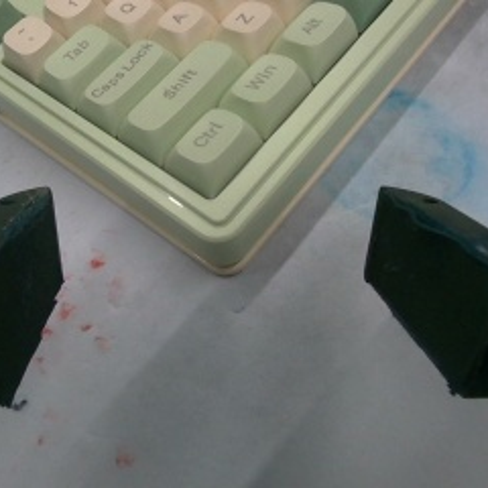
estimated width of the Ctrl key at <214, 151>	0.9 inches.
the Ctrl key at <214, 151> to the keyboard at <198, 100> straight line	0.8 inches.
